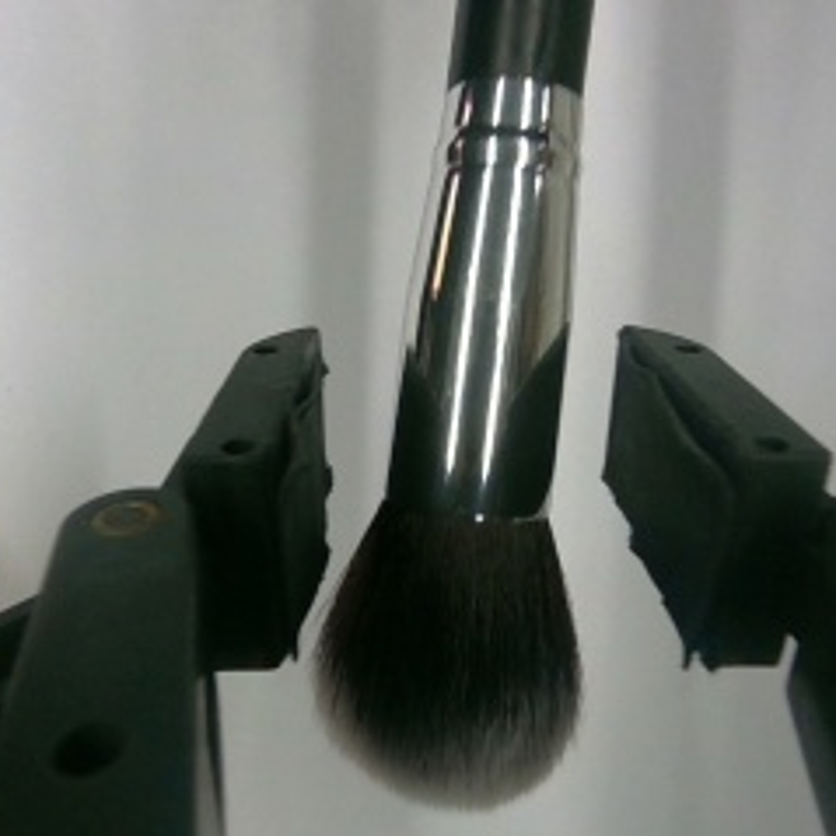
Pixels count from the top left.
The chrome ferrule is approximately 2 cm in width.
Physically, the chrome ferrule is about 5 cm in length.
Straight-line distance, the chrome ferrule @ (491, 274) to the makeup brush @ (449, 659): 5 cm.
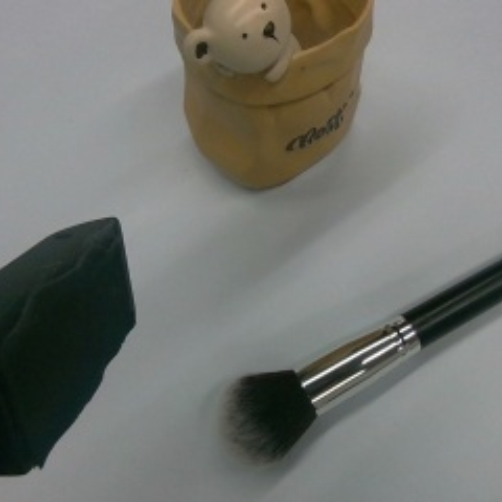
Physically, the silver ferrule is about 5 cm in length.
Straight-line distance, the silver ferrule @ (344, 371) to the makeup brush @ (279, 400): 3 cm.
